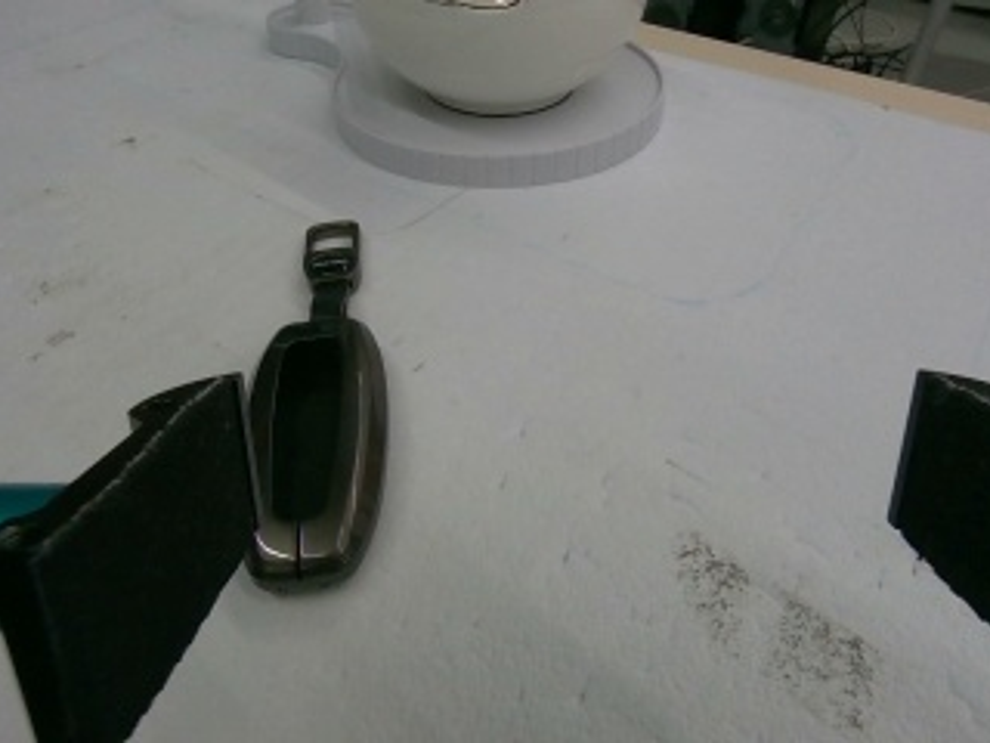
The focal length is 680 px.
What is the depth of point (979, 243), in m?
0.26
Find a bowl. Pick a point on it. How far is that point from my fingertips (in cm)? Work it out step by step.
Where the fingertips would meet: pixel (553, 410), depth ≈ 11.2 cm
Bowl: pixel (499, 54), depth ≈ 26.7 cm
Forward = object depth - fingertip depth = 26.7 - 11.2 = 15.5 cm
Right of the fingertips ≈ -0.9 cm
Down from the fingertips ≈ -13.2 cm
Straight-line distance = √(forward² + right² + down²) = √(15.5² + (-0.9)² + (-13.2)²) = 20.4 cm
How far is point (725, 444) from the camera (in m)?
0.19
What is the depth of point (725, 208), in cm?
27.6
